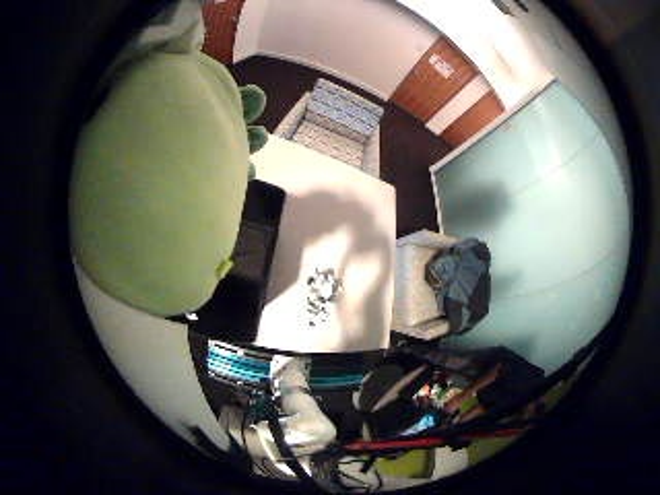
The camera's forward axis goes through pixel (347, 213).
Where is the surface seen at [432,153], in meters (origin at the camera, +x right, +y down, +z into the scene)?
(1.992, -1.368, 3.299)

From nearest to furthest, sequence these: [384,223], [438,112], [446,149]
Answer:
1. [384,223]
2. [438,112]
3. [446,149]

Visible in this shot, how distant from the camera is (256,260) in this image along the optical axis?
43.7 cm

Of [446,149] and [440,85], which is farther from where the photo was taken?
[446,149]

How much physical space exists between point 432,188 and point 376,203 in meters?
2.372

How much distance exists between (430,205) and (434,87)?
3.113 m

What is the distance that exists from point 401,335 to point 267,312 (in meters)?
1.572

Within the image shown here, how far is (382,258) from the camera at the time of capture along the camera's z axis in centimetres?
65.9

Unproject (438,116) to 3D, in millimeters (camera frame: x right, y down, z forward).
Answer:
(2505, -2644, 3520)

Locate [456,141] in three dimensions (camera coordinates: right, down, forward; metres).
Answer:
(3.421, -2.202, 4.002)

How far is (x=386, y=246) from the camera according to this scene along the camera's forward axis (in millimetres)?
694

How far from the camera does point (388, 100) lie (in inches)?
136.52

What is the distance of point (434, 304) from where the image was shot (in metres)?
1.068

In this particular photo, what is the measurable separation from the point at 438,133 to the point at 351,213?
4888mm

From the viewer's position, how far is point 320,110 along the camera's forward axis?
122.3 centimetres

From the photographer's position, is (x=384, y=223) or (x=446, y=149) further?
(x=446, y=149)

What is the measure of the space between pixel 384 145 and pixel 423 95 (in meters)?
2.380

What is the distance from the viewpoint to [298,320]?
0.424m

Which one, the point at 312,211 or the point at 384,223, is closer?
the point at 312,211

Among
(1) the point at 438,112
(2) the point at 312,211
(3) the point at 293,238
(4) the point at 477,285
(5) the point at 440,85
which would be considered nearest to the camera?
(3) the point at 293,238

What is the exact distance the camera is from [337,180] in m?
0.712

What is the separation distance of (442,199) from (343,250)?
2491mm

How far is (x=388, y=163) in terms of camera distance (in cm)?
229.9
